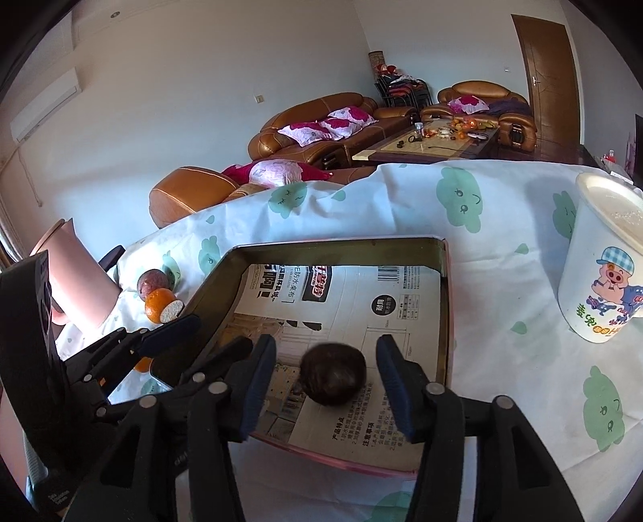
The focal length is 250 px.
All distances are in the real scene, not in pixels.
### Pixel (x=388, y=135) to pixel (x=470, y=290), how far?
Approximately 283cm

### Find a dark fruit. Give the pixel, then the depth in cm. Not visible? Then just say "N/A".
(x=334, y=380), 14cm

